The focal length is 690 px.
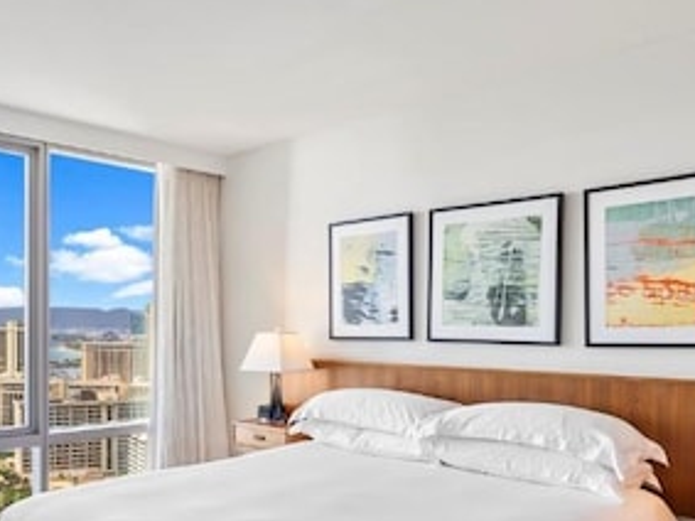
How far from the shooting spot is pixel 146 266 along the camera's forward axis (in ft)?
15.5

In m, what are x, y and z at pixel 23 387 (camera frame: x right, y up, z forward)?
(-2.04, -0.80, 4.01)

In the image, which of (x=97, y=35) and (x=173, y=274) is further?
(x=173, y=274)

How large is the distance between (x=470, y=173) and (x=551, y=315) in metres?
0.89

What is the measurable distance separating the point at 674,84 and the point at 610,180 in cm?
46

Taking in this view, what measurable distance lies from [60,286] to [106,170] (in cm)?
89

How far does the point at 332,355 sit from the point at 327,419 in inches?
30.0

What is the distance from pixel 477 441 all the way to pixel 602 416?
52 cm

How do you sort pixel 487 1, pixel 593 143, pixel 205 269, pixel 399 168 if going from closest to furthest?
pixel 487 1, pixel 593 143, pixel 399 168, pixel 205 269

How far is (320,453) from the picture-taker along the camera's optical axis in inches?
135

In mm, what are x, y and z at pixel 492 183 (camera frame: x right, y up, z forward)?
(728, 389, 3795)

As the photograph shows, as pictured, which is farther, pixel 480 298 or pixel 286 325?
pixel 286 325

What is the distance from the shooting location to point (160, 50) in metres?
3.13

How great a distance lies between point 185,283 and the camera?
4766mm

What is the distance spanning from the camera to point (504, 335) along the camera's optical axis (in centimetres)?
365

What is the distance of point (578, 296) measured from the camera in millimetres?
3473

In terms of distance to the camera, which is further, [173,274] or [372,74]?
[173,274]

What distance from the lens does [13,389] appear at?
13.0ft

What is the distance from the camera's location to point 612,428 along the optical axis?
291 cm

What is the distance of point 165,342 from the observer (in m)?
4.61

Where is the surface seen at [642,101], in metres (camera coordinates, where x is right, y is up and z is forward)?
(1.28, 0.69, 3.37)

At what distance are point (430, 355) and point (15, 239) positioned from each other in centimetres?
260

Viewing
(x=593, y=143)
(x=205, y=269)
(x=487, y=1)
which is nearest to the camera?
(x=487, y=1)
